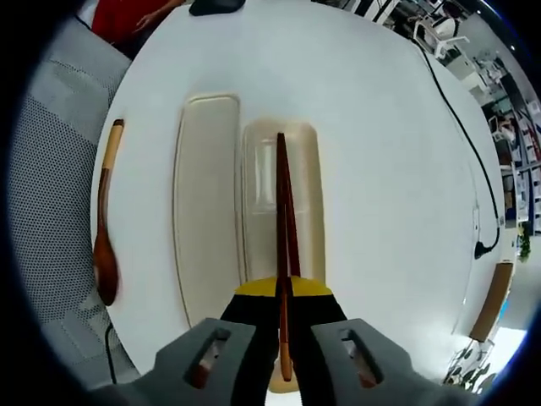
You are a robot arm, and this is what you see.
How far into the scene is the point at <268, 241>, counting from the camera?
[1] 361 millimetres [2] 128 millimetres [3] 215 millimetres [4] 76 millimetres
2
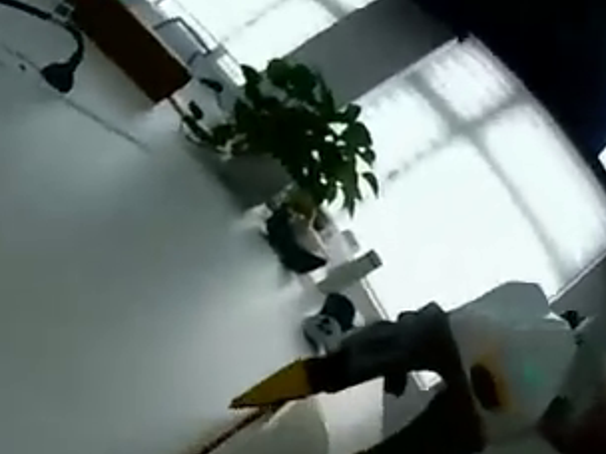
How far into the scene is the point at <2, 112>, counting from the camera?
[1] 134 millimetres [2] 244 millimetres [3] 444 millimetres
2
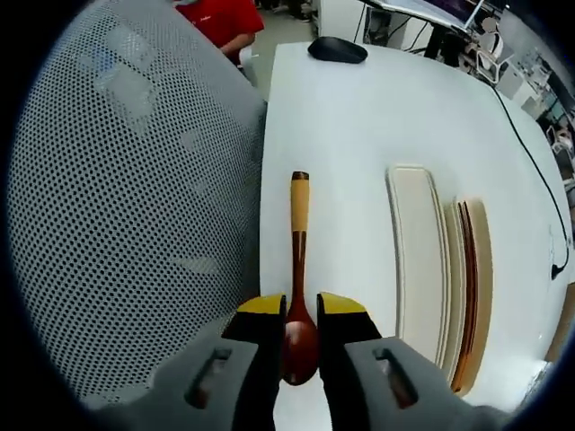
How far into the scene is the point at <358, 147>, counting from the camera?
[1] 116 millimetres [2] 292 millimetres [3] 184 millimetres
3
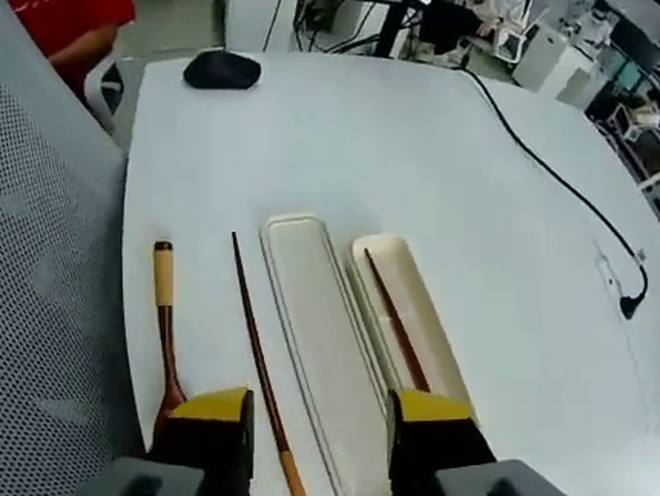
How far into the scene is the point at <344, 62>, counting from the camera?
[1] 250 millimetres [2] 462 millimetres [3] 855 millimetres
2
